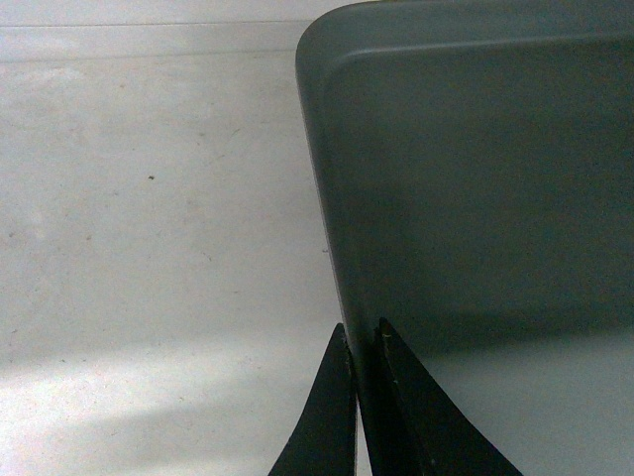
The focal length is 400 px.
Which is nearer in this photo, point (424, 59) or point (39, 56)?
point (424, 59)

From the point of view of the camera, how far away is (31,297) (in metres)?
0.179

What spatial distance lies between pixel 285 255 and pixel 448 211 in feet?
0.307

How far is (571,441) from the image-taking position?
93mm

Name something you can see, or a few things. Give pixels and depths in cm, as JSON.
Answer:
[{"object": "tray", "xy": [475, 198], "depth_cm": 12.6}]

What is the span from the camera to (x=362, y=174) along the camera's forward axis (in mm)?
130

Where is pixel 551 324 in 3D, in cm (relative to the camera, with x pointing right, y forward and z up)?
(6.1, 10.7, -2.1)

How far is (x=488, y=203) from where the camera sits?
0.411 ft

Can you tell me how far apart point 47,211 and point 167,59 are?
0.134 metres

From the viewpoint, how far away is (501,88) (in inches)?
6.05

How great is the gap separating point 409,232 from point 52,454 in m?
0.152

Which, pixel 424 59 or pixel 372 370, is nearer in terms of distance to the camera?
pixel 372 370

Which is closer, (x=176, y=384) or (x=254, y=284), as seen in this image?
(x=176, y=384)

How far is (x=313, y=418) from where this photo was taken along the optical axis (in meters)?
0.068

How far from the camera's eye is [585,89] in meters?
0.158

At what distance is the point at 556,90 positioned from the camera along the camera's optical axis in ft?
0.511

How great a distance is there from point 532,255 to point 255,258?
0.123 metres

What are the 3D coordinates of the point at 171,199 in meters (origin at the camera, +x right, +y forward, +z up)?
(-0.081, 0.212, 0.024)
